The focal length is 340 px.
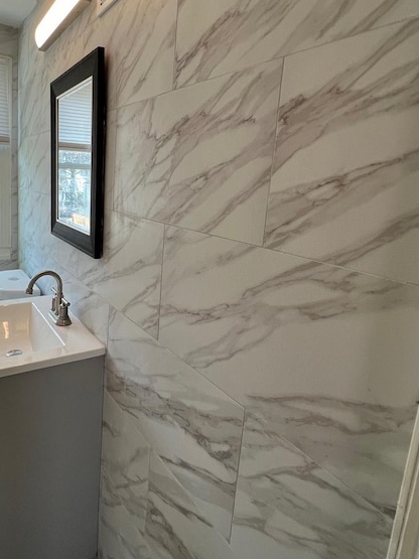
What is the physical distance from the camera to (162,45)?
0.83 meters

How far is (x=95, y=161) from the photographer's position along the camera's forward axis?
3.73 ft

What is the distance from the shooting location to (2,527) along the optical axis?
1.19 m

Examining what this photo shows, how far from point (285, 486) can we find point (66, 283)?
4.12ft

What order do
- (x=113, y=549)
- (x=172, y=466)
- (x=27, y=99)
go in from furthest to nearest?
(x=27, y=99) > (x=113, y=549) > (x=172, y=466)

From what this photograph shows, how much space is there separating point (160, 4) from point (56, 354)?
112 centimetres

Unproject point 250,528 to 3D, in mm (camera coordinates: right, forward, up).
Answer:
(72, 760, -487)

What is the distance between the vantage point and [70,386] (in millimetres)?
1226

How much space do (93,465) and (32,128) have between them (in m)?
1.81

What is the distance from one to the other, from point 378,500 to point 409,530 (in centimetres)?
15

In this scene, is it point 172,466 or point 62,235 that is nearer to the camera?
point 172,466

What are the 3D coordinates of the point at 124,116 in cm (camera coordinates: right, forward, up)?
(-27, 101, 52)

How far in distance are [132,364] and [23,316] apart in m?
0.79

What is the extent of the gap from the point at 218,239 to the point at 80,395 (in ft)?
2.86

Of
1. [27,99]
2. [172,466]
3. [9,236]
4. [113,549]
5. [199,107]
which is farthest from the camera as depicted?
[9,236]

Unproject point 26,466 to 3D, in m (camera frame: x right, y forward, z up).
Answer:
(-0.64, 1.19, -0.64)

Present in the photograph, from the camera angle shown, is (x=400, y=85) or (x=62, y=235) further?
(x=62, y=235)

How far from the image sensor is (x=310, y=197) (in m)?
0.57

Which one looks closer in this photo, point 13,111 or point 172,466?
point 172,466

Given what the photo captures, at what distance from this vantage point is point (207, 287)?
31.0 inches

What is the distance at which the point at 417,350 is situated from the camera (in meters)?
0.49

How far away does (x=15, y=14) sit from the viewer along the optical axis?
1819mm

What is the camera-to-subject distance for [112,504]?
133cm
